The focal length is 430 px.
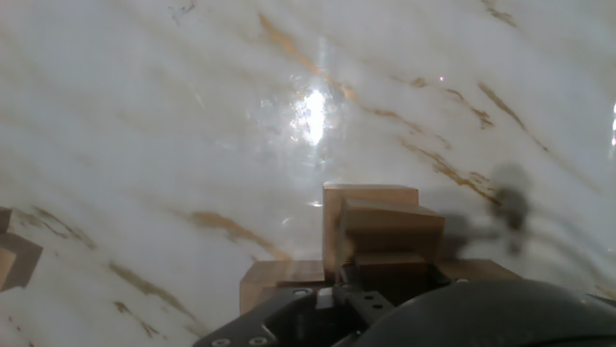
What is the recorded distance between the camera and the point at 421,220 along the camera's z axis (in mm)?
204

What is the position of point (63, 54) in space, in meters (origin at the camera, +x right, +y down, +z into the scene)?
(-0.191, -0.092, 0.332)

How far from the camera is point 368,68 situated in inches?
12.87

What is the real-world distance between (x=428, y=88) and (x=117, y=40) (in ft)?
0.778

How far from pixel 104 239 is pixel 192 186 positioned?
79mm

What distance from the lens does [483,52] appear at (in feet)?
1.066

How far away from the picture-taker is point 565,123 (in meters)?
0.325

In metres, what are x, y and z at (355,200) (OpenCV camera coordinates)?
(0.022, 0.014, 0.235)

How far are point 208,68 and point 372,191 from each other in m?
0.158

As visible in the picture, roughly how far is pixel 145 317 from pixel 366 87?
0.243 metres

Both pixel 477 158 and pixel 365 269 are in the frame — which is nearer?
pixel 365 269

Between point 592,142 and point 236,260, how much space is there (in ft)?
0.924

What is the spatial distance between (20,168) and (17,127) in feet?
0.102

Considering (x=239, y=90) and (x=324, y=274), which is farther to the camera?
(x=239, y=90)

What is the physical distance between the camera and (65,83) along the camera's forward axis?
33.2 centimetres

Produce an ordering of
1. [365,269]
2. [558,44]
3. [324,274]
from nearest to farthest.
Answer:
[365,269], [324,274], [558,44]

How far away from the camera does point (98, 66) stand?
1.087ft

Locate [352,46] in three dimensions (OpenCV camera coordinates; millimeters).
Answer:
(29, -96, 327)

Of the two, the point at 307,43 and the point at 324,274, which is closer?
the point at 324,274

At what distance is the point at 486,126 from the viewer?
0.326m

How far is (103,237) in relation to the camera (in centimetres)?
33.4

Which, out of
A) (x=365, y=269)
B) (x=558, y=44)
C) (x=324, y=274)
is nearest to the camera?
(x=365, y=269)

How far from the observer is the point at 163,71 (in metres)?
0.330
